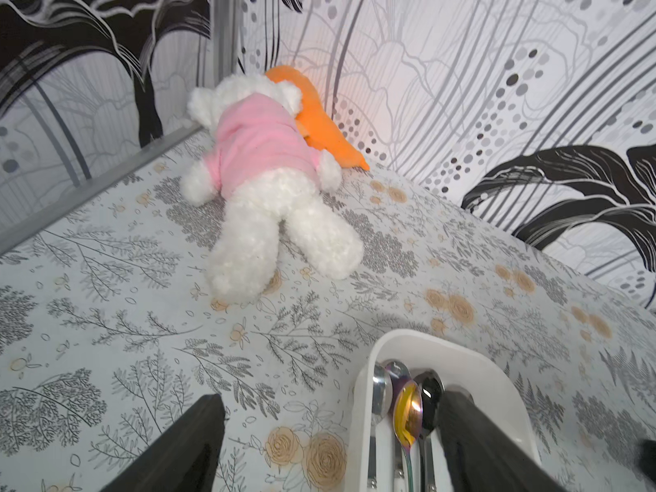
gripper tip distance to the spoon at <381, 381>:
19.9 centimeters
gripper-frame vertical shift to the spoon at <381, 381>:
down: 14.6 centimeters
